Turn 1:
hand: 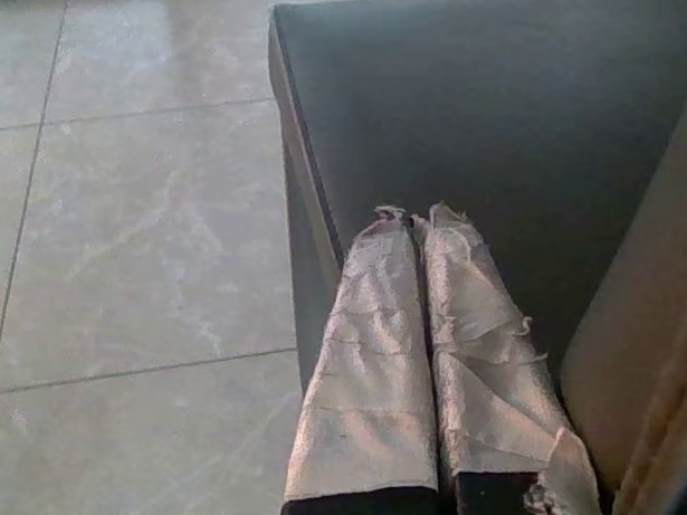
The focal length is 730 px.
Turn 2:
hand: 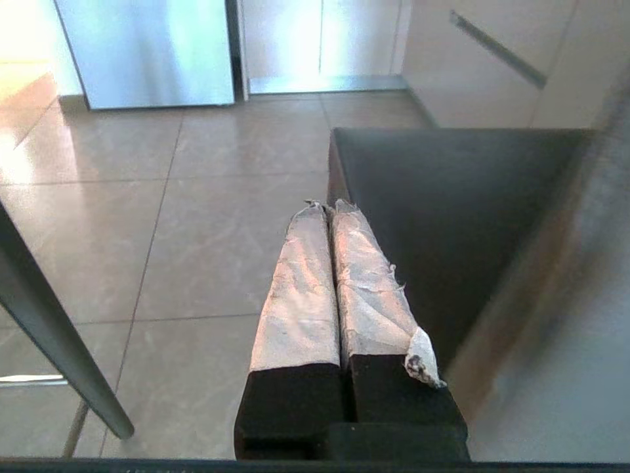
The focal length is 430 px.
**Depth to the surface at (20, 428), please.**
742 millimetres.

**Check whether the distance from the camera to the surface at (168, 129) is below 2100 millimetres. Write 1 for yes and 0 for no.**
1

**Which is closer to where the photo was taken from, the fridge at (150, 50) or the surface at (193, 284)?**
The surface at (193, 284).

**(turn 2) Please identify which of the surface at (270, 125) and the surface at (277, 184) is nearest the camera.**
The surface at (277, 184).

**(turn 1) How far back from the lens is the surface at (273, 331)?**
910 millimetres.

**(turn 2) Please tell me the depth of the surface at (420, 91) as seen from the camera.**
1659 millimetres.

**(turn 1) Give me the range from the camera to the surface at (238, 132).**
1169 millimetres.

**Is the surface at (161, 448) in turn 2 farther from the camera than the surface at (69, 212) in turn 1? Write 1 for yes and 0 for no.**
0

